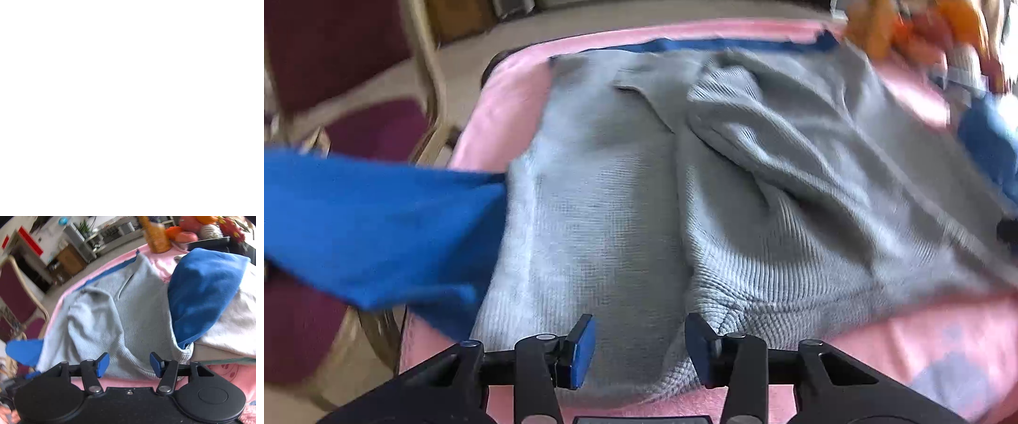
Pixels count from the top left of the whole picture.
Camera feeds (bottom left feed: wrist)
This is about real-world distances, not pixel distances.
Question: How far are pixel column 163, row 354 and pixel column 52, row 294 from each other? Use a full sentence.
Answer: Measured point to point, pixel column 163, row 354 and pixel column 52, row 294 are 294.1 centimeters apart.

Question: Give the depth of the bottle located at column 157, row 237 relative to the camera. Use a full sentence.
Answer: The range from the camera to the bottle located at column 157, row 237 is 32.5 centimeters.

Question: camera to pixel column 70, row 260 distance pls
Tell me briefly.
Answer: Pixel column 70, row 260 is at a depth of 180.1 centimeters.

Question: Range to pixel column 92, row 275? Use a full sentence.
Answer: In this image, the depth of pixel column 92, row 275 is roughly 54.5 centimeters.

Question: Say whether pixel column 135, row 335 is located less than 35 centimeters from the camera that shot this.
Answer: Yes.

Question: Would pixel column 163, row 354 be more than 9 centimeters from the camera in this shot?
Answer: Yes.

